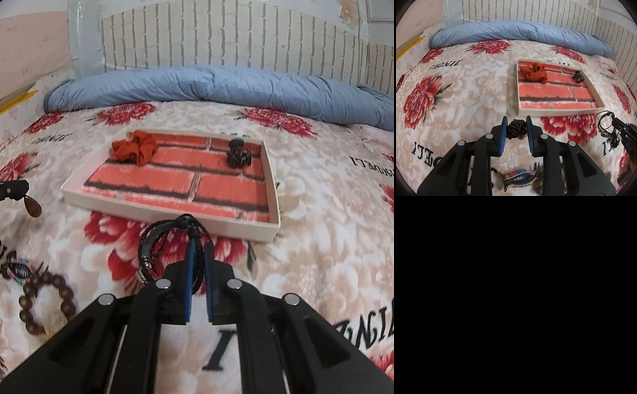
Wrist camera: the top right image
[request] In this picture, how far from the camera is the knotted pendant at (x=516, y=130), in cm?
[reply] around 11.5 cm
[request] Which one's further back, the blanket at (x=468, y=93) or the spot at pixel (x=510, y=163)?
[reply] the blanket at (x=468, y=93)
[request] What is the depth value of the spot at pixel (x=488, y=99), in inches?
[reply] around 9.8 in
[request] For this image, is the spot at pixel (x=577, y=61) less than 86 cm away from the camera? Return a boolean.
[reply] true
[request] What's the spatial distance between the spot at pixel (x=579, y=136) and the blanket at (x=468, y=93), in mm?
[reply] around 345 mm
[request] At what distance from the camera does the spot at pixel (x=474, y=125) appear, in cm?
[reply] around 19.7 cm
